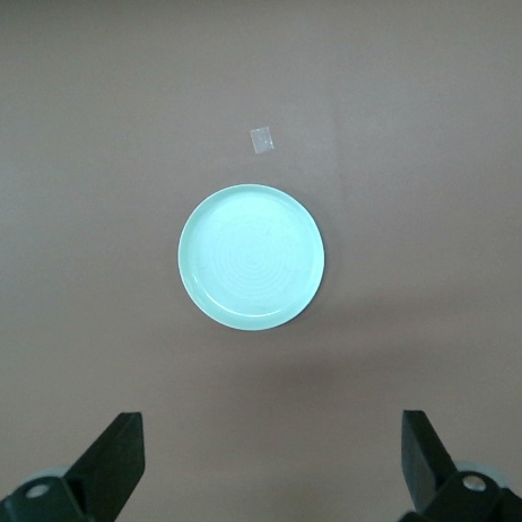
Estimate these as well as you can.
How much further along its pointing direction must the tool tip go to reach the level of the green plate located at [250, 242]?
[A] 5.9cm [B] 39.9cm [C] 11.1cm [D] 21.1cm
B

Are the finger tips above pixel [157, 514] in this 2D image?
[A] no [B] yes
B

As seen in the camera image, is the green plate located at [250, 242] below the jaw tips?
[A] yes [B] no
B

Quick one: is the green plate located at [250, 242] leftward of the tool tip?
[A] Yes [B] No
A

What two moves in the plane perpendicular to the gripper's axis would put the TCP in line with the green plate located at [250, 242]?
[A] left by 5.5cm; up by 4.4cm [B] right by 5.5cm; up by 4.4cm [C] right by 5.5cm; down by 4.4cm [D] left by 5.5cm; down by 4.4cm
A

